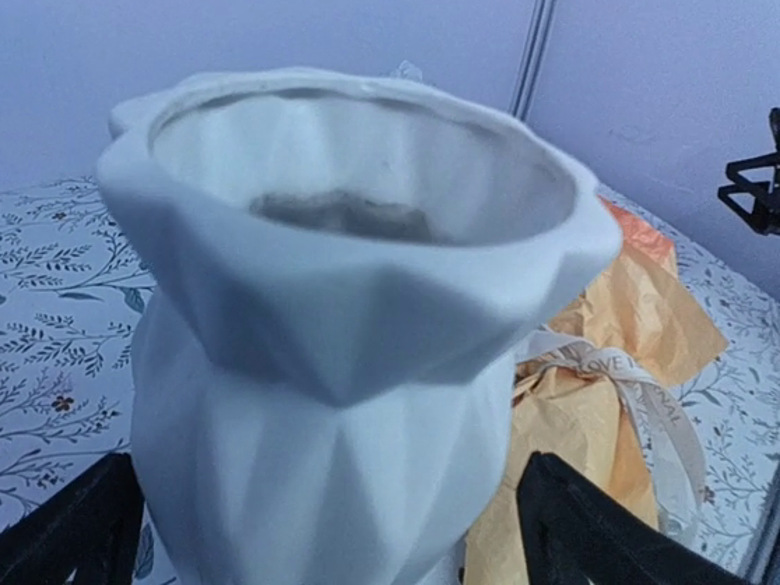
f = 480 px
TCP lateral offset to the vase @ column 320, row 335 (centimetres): 0.1 to the left
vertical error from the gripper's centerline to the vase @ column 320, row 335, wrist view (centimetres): 6.1 up
